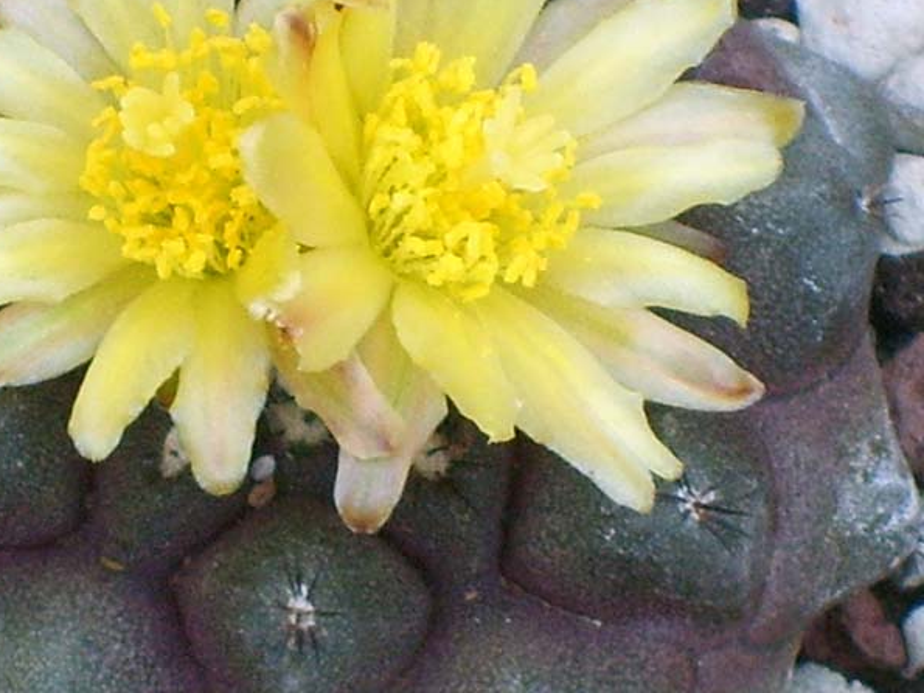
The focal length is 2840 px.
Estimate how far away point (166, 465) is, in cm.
16.6
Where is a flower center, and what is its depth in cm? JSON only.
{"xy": [180, 149], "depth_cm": 14.8}
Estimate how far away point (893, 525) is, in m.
0.179
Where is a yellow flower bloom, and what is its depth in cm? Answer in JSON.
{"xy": [502, 181], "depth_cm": 14.8}
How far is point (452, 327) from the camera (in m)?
0.146
